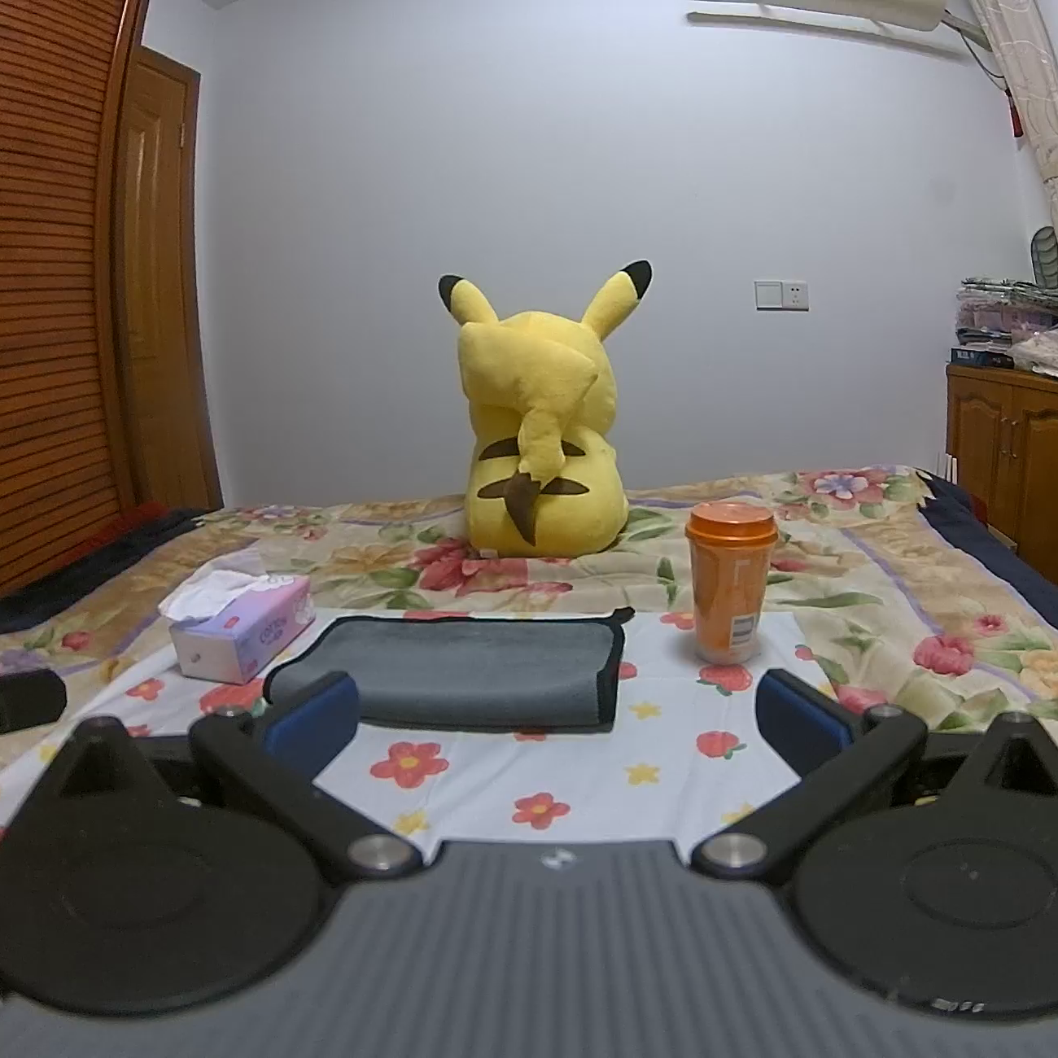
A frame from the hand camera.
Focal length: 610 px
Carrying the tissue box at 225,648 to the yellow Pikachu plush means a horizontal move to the right in the frame.
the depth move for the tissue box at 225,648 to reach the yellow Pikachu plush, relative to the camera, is farther
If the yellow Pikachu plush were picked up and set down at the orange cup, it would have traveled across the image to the right.
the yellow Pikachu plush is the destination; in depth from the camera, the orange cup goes farther
